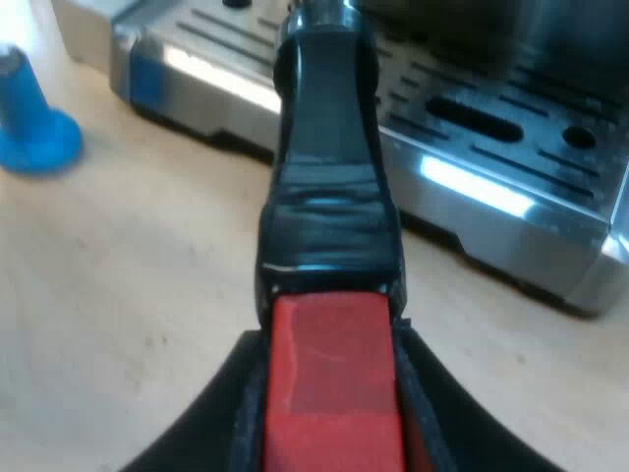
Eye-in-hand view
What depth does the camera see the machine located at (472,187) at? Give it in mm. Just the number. 309
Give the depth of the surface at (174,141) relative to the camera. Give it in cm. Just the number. 38.9
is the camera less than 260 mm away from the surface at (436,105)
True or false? False
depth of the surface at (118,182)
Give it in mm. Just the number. 364
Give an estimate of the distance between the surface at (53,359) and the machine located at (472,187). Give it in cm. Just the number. 22.5
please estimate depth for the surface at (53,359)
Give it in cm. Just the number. 29.5
